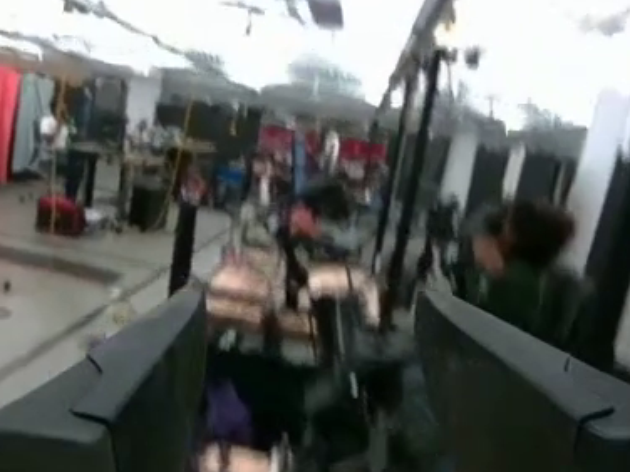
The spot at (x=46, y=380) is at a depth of 2.93 metres.
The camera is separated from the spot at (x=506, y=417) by 0.08 metres.
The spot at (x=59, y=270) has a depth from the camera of 4.70 metres.
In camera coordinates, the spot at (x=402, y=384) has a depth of 0.65 metres.
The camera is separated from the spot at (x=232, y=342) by 1.96 metres.
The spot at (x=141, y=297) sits 4.50 metres from the camera.
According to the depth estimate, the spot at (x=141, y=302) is 4.41 metres from the camera.
